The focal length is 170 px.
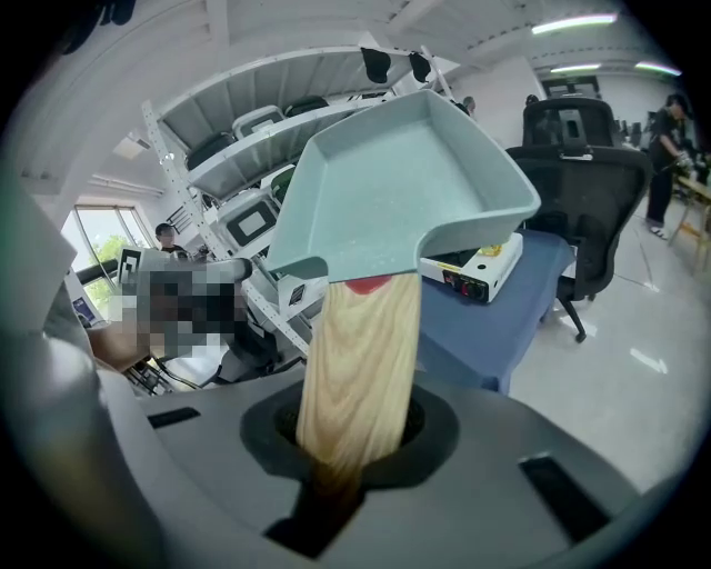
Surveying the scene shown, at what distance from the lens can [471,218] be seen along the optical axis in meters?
0.07

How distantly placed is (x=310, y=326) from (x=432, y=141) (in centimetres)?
158.4

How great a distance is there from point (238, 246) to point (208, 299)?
0.73m

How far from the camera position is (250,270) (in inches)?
7.27

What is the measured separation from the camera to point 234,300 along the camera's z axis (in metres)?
0.20

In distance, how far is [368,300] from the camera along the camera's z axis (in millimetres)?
78

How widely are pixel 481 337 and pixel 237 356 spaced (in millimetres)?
1193

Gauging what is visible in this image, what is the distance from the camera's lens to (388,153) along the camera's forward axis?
0.511 feet

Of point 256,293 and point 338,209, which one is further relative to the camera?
point 256,293

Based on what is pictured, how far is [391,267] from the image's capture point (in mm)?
84

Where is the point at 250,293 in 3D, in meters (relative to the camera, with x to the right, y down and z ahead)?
(-0.502, 0.055, 0.715)

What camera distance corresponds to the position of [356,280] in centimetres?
8.6

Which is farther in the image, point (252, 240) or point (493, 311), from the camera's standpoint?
point (252, 240)

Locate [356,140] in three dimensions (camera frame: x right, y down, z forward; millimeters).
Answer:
(-1, -171, 168)

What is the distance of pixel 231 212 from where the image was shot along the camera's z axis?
67.6 cm

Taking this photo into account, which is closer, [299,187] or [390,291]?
[390,291]

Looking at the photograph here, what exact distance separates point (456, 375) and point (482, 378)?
84 mm

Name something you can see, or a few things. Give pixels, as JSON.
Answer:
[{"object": "wooden handle", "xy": [361, 367]}]
